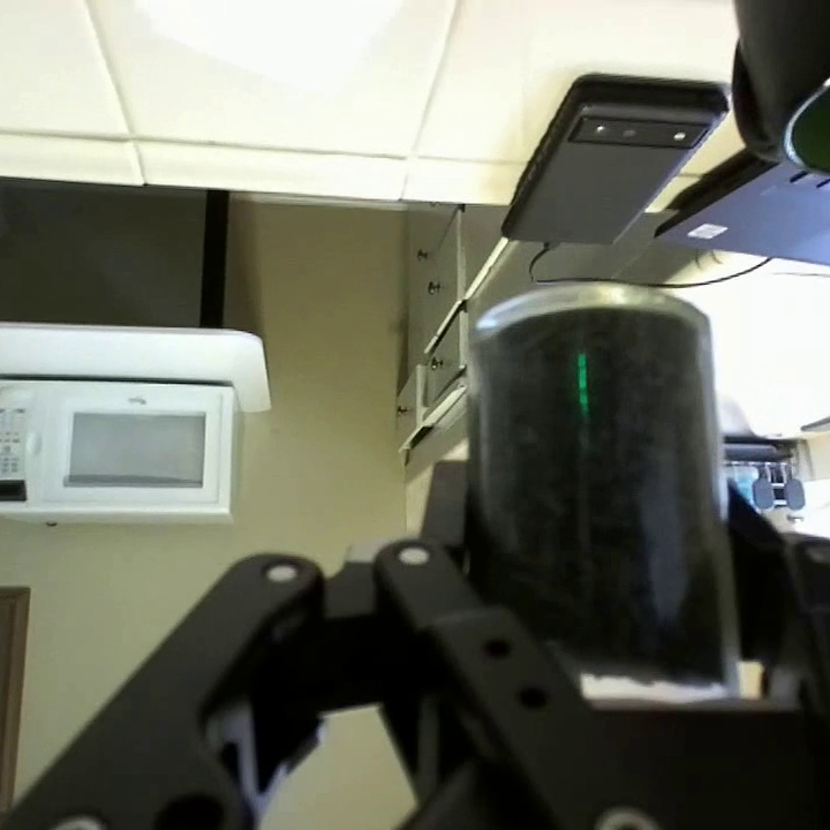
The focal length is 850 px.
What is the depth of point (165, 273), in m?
2.10
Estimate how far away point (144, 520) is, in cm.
205.2
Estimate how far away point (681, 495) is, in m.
0.13
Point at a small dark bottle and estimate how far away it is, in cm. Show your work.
Position in the image: (600, 472)
Endpoints: (598, 282), (603, 672)
Size in the image = sqrt((603 - 598)^2 + (672 - 282)^2) = 390 px
Actual size ≈ 6.1 cm
Distance from the camera = focal length * actual size / size in the image = 850 * 6.1 / 390 = 13.3 cm
